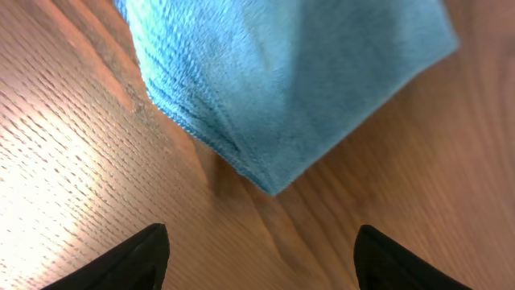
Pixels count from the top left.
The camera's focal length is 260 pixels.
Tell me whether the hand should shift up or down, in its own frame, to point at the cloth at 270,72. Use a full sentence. In gripper coordinates, the vertical direction toward the cloth at 270,72 is up.
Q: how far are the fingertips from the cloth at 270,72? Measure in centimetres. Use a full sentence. The gap from the gripper tips to the cloth at 270,72 is around 9.9 cm.
